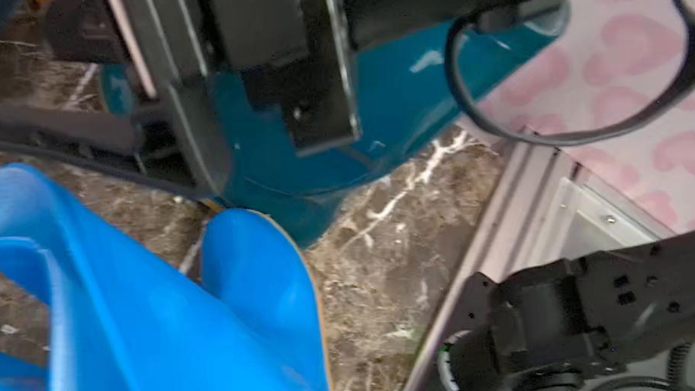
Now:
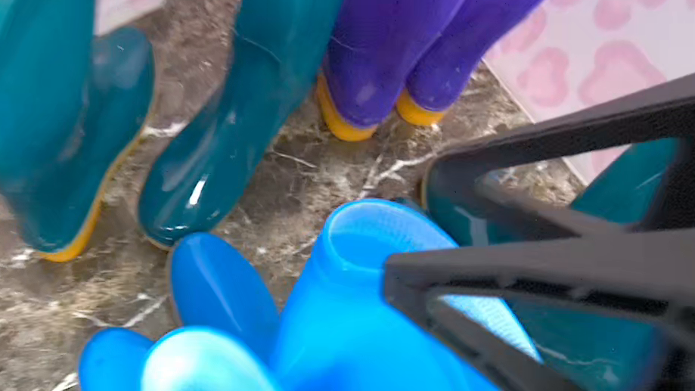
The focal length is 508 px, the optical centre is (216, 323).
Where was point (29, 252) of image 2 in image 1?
out of view
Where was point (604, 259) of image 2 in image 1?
moved
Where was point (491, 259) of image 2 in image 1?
moved
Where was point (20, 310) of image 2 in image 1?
out of view
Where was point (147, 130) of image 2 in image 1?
out of view
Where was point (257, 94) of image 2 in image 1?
out of view
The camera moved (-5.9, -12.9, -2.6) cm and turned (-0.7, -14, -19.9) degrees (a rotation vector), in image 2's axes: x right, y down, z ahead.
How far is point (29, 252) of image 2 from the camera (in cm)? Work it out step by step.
Match in image 1: out of view, so can't triangulate
Estimated depth ≈ 48.3 cm
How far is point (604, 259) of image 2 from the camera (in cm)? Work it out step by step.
Match in image 1: it moved, so can't triangulate
Estimated depth ≈ 10.3 cm
